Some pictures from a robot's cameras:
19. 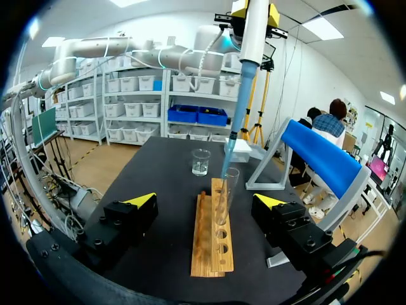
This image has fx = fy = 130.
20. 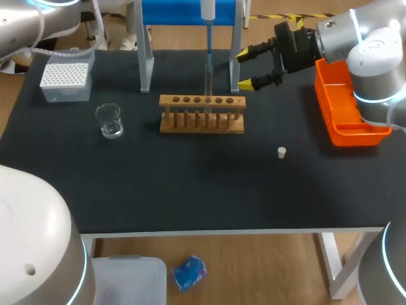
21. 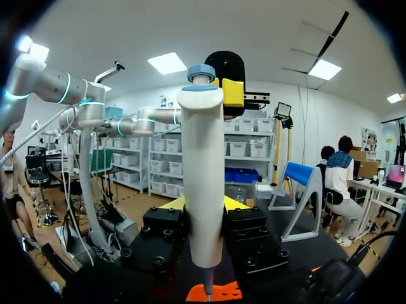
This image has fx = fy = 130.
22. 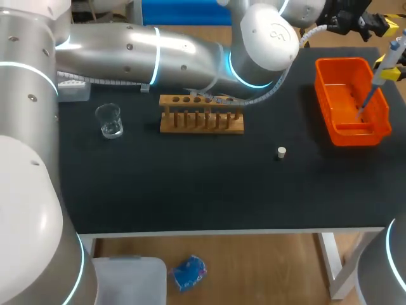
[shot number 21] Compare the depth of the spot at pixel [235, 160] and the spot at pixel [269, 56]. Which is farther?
the spot at pixel [235, 160]

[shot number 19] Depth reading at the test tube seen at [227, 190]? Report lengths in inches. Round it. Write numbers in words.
seven inches

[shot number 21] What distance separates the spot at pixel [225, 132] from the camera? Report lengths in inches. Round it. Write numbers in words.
eighty-eight inches

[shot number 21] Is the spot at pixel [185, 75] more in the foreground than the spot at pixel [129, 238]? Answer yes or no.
no

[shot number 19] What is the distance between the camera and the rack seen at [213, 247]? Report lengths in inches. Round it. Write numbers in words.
seven inches

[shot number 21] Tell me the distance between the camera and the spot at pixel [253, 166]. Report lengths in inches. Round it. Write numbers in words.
one hundred three inches

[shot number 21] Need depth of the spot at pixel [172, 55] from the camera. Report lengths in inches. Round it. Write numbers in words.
seventy-two inches

